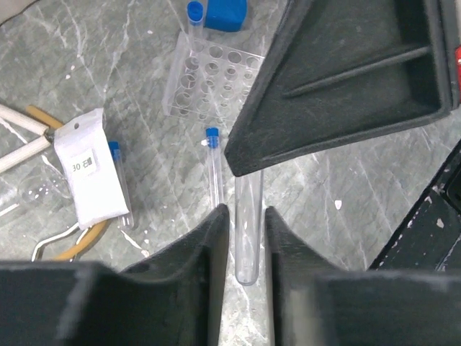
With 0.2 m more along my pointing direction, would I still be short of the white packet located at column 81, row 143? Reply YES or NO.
NO
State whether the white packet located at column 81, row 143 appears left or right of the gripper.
left
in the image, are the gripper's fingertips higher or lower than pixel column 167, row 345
higher
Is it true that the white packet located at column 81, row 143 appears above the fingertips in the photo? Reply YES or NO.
YES
